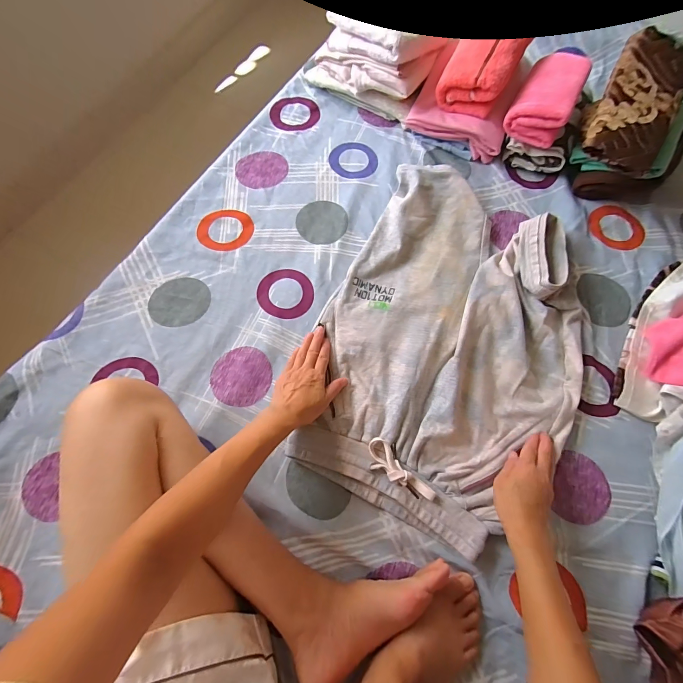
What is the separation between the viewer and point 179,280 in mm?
570

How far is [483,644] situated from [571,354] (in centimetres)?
40.0

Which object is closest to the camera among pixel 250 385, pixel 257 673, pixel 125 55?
pixel 257 673

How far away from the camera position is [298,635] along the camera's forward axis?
37.3cm

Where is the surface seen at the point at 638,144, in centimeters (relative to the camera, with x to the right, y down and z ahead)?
(44.5, -29.5, 50.6)

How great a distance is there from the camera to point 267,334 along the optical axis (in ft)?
1.762

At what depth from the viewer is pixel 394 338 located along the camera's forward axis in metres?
0.520

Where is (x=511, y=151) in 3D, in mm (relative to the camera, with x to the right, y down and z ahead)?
(313, -350, 623)

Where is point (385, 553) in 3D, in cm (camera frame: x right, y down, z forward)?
(5.7, 27.5, 43.8)

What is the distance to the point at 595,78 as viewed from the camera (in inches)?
27.25

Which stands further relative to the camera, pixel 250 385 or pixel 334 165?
pixel 334 165

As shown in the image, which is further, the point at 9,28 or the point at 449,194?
the point at 9,28

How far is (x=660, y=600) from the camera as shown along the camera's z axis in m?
0.415

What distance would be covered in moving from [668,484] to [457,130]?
2.067 feet

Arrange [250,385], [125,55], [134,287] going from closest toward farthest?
[250,385], [134,287], [125,55]

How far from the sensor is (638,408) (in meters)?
0.483

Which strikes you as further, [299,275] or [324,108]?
[324,108]

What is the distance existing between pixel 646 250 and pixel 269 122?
727mm

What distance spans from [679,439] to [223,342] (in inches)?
25.66

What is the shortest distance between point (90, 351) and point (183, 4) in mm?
1324

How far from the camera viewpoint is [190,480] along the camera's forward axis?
0.317 m

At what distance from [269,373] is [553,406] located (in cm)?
41.6

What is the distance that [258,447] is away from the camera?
0.377 meters
